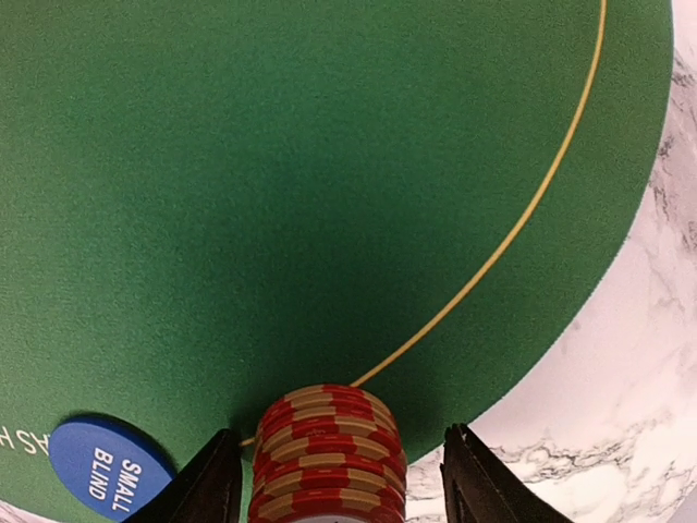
Seen from the wrist camera, the marble at column 596, row 429 sits off the gripper axis vertically, at 1.0 inches down.
From the end effector fingertips to the blue small-blind button it is 2.9 inches.
Projected onto the approach axis, the distance from the fingertips to the marble at column 596, row 429 comes to 0.5 inches.
